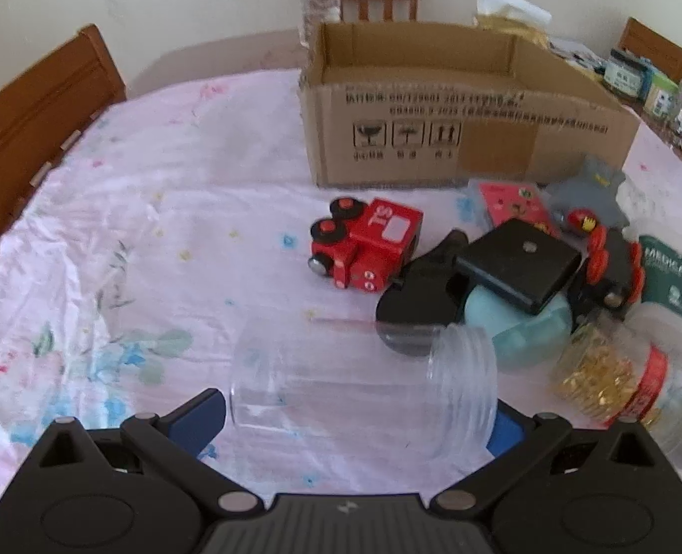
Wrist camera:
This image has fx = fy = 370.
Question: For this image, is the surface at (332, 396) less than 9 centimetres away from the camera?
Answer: nope

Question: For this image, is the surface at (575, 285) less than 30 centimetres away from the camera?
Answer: yep

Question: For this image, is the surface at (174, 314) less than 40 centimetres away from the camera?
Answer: yep

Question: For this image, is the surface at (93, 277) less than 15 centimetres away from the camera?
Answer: nope

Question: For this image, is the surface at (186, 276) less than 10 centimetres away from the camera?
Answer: nope

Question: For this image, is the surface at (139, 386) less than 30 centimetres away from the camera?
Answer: yep

